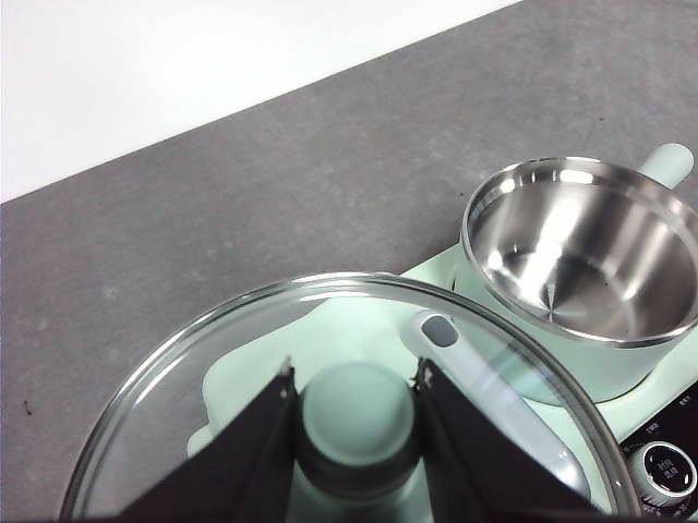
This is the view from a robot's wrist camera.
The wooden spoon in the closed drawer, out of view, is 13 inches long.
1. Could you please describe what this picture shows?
A black gripper is at the green knob of a clear lid, with a pale green cooking appliance and a shiny metal pot on a dark grey surface.
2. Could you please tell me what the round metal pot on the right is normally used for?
Cooking or heating food
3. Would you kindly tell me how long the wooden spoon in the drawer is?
13 inches
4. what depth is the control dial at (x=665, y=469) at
29.6 cm.
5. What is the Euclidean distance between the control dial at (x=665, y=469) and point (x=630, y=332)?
9.5 cm.
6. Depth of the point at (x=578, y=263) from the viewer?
38.9 cm.
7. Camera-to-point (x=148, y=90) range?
57.0 cm.
